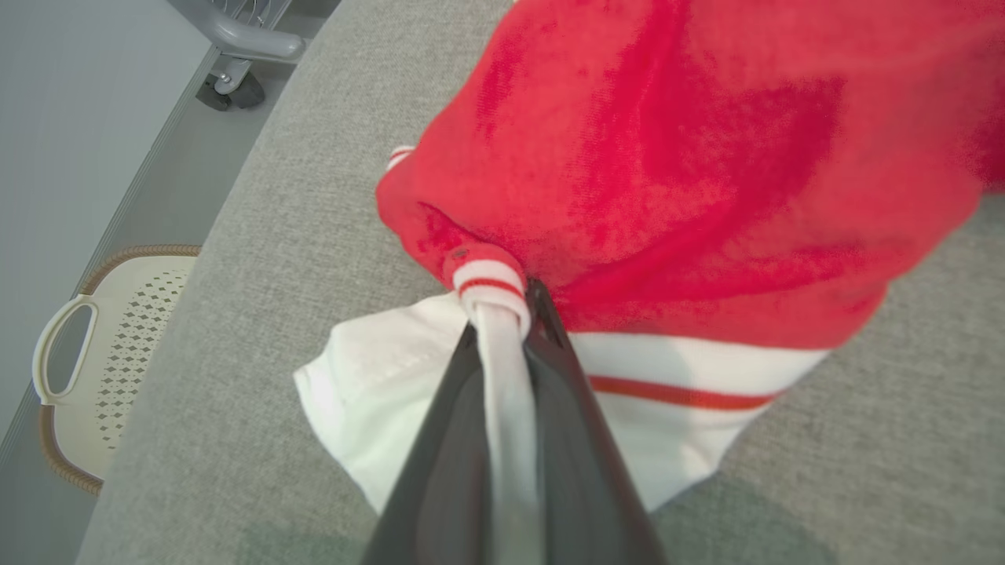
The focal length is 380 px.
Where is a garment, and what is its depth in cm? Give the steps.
Pixel: (668, 158)
Endpoints: (486, 47), (806, 374)
Apparent size = sqrt((806 - 486)^2 + (374 - 47)^2) = 458 px
Physical size: about 10.6 cm
Depth = focal length * physical size / apparent size = 380 * 10.6 / 458 = 8.8 cm
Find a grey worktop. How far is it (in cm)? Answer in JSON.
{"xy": [236, 352], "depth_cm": 12.3}
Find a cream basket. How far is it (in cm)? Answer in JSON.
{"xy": [133, 314], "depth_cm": 44.5}
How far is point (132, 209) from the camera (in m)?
0.53
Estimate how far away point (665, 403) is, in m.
0.09
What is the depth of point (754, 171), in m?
0.09
